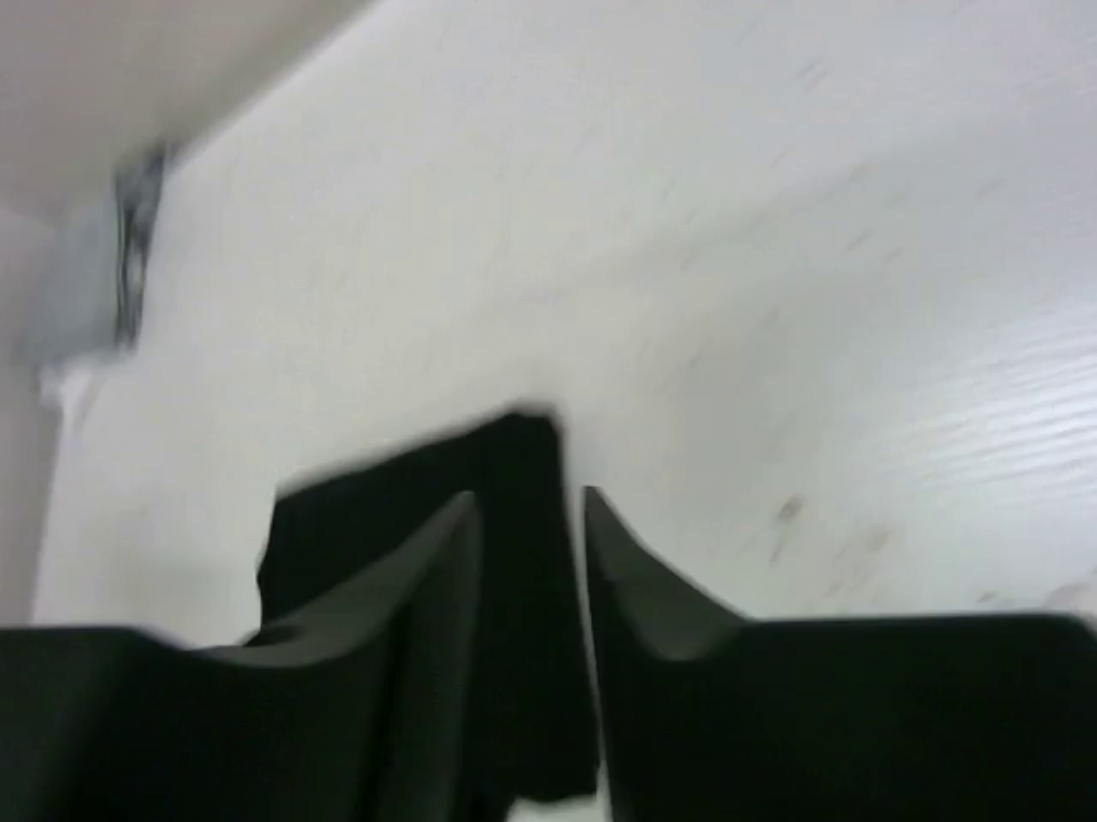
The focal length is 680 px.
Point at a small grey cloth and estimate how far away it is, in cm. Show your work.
Location: (86, 312)
Edge pixels: (71, 358), (148, 151)
Apparent span = sqrt((148 - 71)^2 + (358 - 151)^2) = 221 px
Physical span: about 21.8 cm
Distance = focal length * physical span / apparent span = 680 * 21.8 / 221 = 67.1 cm
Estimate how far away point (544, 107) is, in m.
0.37
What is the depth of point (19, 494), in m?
0.69
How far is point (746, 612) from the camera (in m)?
0.26
